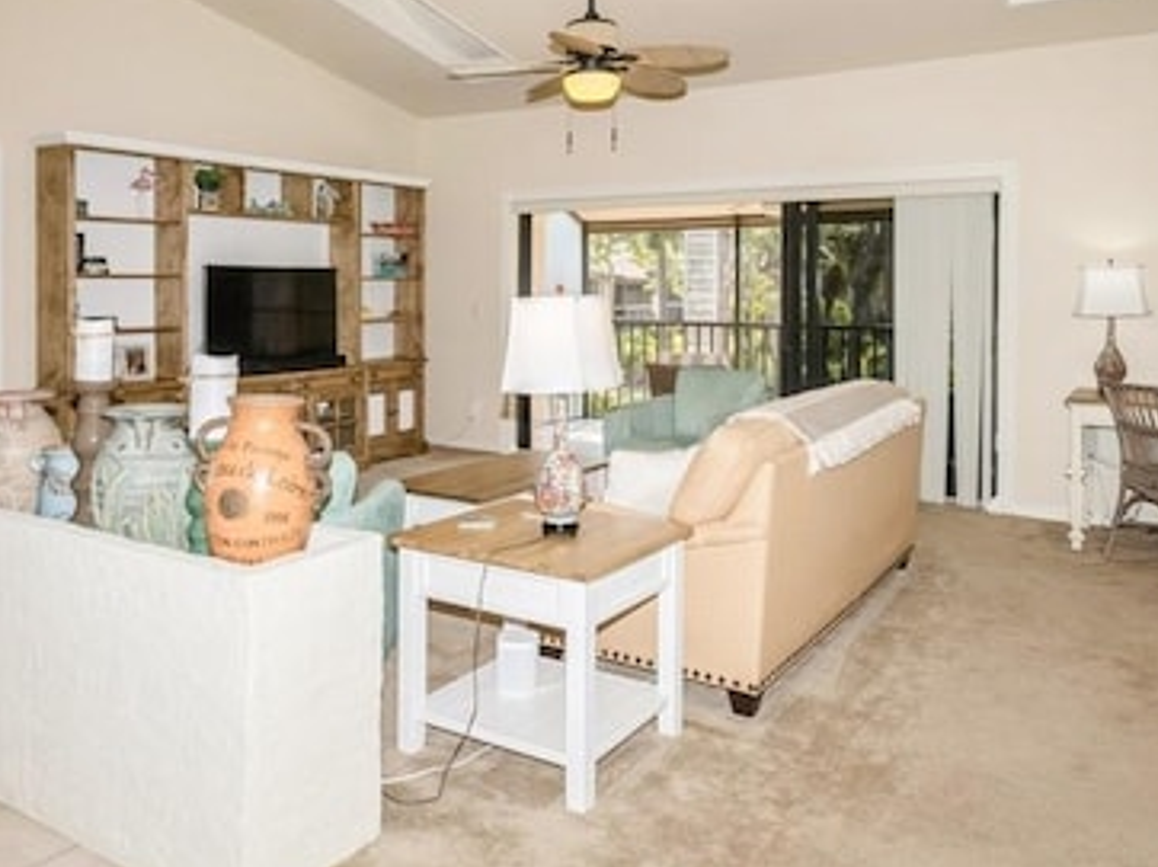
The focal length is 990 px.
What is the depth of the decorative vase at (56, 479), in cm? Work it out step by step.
Edge pixels: (58, 445), (57, 520)
True size ≈ 19.4 cm
Apparent size = sqrt((58 - 57)^2 + (520 - 445)^2) = 75 px
Depth = focal length * true size / apparent size = 990 * 19.4 / 75 = 256.1 cm
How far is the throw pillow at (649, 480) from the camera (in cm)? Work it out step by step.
Edge pixels: (602, 500), (695, 447)
True size ≈ 35.5 cm
Apparent size = sqrt((695 - 602)^2 + (500 - 447)^2) = 107 px
Depth = focal length * true size / apparent size = 990 * 35.5 / 107 = 328.5 cm
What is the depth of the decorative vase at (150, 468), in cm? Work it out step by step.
Edge pixels: (144, 403), (144, 543)
True size ≈ 33.5 cm
Apparent size = 543 - 403 = 140 px
Depth = focal length * true size / apparent size = 990 * 33.5 / 140 = 236.9 cm
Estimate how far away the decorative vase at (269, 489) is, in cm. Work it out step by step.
Edge pixels: (260, 393), (260, 564)
True size ≈ 36.8 cm
Apparent size = 564 - 393 = 171 px
Depth = focal length * true size / apparent size = 990 * 36.8 / 171 = 213.1 cm
